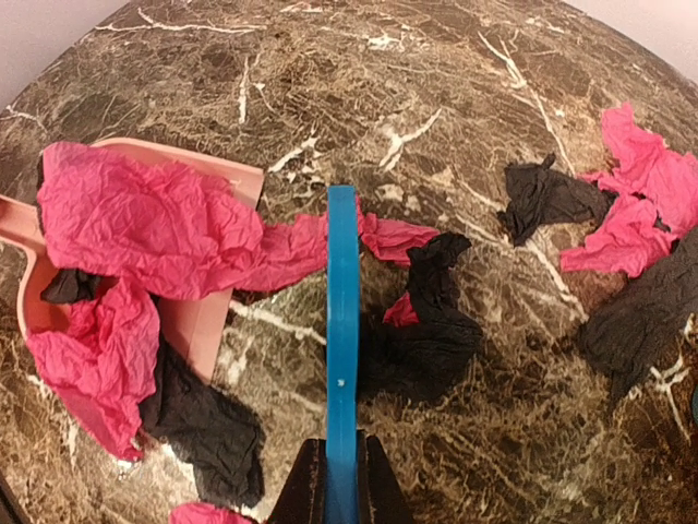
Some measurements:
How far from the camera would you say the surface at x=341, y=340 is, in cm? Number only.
8.9
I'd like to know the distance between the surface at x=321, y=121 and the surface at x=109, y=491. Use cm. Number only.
27.6
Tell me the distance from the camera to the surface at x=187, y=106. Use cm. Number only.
26.9
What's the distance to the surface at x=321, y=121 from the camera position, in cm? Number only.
24.9
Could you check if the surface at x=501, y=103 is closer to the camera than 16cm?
no
